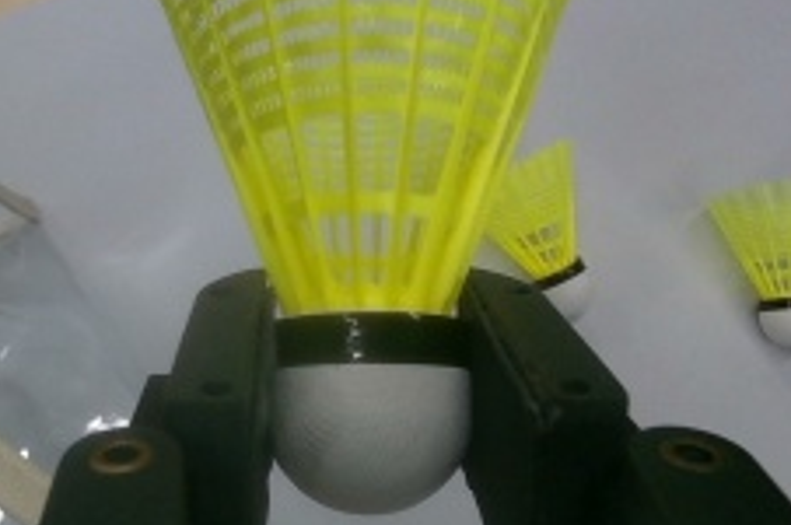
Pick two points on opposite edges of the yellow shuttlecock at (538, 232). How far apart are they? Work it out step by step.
Actual size ≈ 3.8 cm
Endpoints: (496, 238), (575, 228)
Apparent size = sqrt((575 - 496)^2 + (238 - 228)^2) = 80 px
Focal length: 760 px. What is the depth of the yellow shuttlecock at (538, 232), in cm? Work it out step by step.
Depth = focal length * actual size / apparent size = 760 * 3.8 / 80 = 36.1 cm
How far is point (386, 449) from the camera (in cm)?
8.8
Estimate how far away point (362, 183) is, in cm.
9.2
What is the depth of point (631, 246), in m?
0.404
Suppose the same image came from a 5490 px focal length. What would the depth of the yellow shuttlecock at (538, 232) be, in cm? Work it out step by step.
Depth = focal length * actual size / apparent size = 5490 * 3.8 / 80 = 260.8 cm
